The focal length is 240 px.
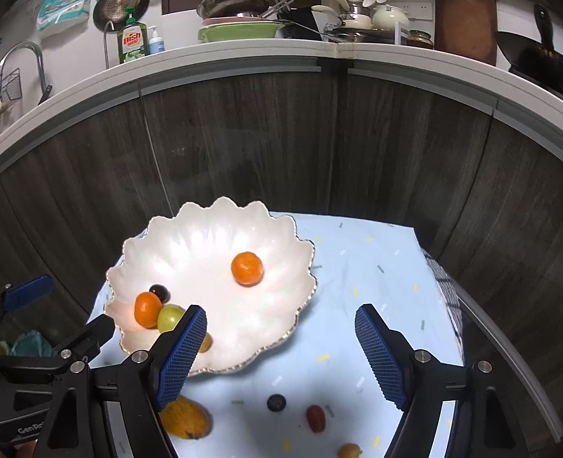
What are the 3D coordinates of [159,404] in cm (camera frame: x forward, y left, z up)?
(5.5, 4.0, -5.7)

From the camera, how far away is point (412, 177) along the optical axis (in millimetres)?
412

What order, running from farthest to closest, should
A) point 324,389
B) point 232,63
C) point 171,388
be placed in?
point 232,63
point 324,389
point 171,388

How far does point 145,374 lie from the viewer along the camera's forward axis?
6.2 centimetres

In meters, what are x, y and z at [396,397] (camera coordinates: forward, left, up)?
(0.061, -0.041, -0.058)

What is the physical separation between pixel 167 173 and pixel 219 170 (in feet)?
0.378

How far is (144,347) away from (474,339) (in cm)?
57.3

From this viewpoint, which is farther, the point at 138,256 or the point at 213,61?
the point at 213,61

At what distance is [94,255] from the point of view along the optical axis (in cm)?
45.7

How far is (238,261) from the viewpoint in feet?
1.050

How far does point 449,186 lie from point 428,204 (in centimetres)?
6.6

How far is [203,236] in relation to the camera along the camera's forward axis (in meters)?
0.382

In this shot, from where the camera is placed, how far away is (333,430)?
7.08 inches

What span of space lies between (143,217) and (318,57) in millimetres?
533

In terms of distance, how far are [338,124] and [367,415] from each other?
0.604m

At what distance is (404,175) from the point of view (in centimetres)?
43.0

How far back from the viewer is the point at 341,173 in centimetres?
62.2

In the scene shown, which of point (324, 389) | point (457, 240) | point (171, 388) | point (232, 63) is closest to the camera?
point (171, 388)

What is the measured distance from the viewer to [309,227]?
1.420ft

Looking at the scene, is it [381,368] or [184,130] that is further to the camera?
[184,130]

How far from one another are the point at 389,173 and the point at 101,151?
59.3cm

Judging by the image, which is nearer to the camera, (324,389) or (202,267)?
(324,389)

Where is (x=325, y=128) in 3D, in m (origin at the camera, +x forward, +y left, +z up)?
(0.570, -0.112, 0.260)
